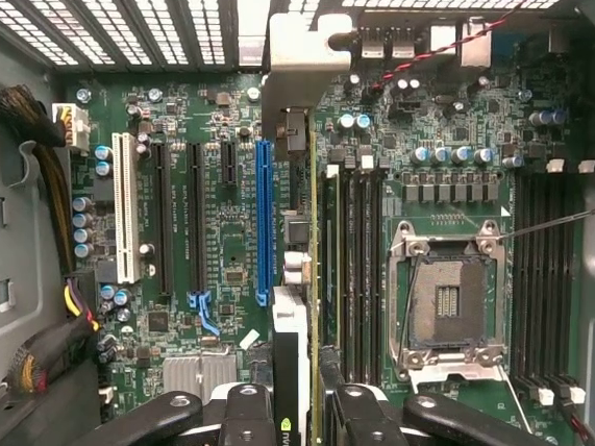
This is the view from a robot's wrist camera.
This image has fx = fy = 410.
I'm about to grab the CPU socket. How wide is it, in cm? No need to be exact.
8
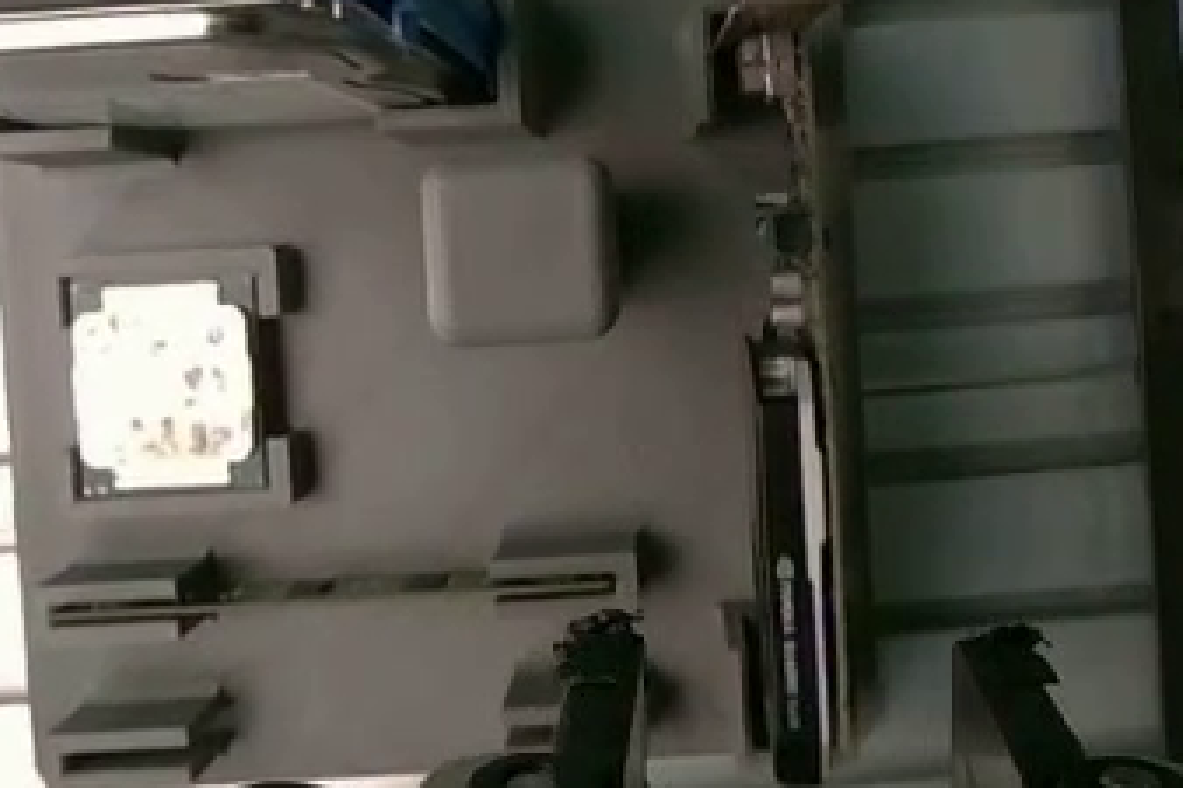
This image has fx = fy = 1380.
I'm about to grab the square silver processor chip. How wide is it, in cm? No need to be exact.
4
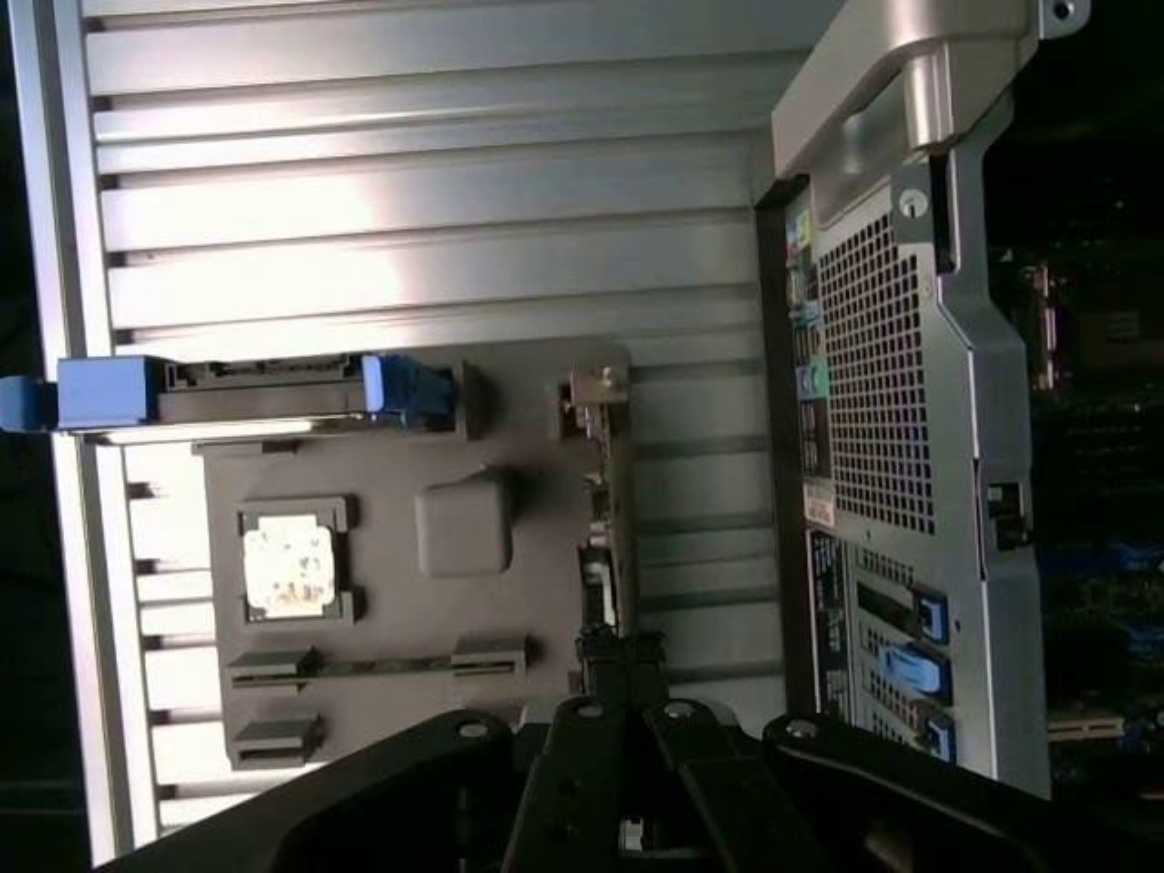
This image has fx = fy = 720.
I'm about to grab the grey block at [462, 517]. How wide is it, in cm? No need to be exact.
3
